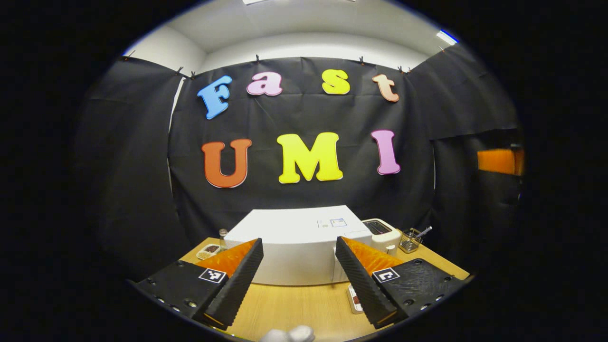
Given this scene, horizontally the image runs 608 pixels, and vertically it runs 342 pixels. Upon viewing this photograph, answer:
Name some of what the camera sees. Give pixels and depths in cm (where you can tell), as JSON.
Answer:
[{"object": "bottle", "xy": [222, 233]}, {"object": "tray", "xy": [354, 299]}, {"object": "small dish", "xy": [209, 250], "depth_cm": 52.8}, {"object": "white microwave", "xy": [294, 242], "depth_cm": 33.1}]

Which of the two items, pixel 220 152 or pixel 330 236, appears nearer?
pixel 330 236

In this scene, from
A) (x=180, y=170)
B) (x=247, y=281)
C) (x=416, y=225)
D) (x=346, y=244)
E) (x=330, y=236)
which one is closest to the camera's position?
(x=247, y=281)

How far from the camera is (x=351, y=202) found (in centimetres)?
78.6

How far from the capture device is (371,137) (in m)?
0.802

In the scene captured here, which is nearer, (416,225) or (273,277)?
(273,277)

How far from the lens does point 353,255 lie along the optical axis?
9.9 cm

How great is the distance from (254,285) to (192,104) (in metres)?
1.153

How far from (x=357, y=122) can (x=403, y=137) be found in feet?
1.073

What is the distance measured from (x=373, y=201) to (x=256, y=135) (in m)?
0.782

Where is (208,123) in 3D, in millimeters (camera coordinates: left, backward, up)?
(567, -745, 344)

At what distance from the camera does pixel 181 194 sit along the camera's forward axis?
0.696 metres

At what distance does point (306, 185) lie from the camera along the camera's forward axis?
0.802 m

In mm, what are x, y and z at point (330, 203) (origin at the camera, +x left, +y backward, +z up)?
(-152, -793, -181)

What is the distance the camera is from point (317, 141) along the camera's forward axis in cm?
81.1

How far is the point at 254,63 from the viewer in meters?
0.764

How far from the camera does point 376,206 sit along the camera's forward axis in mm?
788

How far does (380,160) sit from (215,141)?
0.948m
